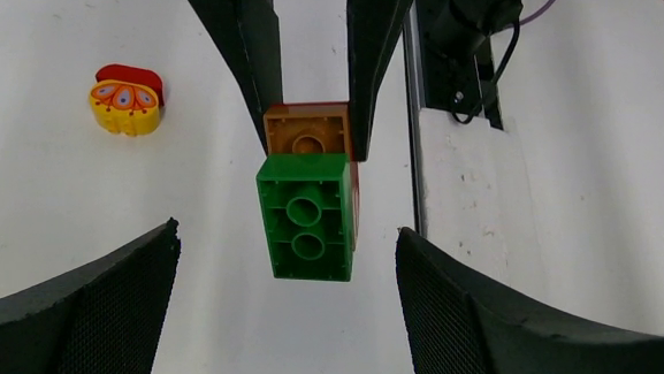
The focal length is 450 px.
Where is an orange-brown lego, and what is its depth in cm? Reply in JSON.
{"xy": [297, 127], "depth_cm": 17.4}
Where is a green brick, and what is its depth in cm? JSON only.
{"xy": [305, 195], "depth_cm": 16.1}
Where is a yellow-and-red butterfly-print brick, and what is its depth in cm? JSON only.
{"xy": [126, 108], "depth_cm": 42.2}
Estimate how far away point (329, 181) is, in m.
0.162
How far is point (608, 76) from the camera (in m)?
0.637
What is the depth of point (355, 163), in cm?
19.2
